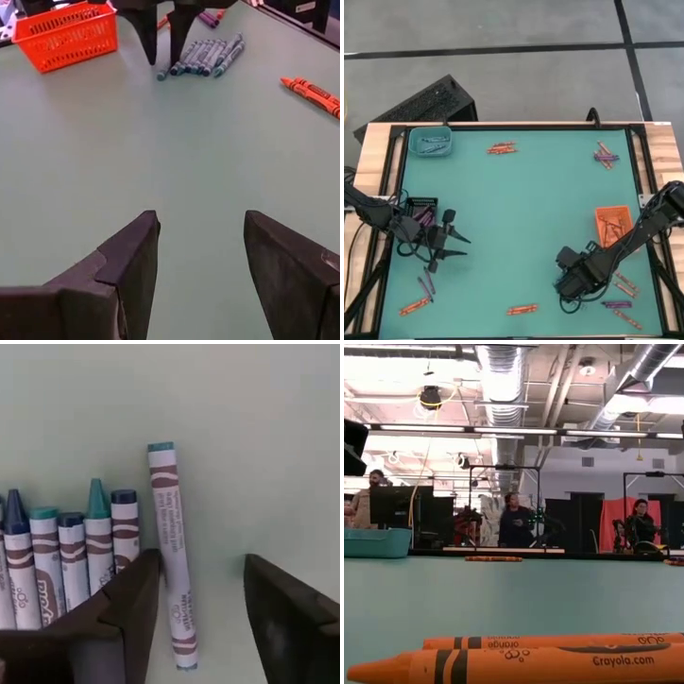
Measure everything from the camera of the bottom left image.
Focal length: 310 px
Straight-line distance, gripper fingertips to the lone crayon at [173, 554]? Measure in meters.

The fingertips are 0.014 m from the lone crayon at [173, 554].

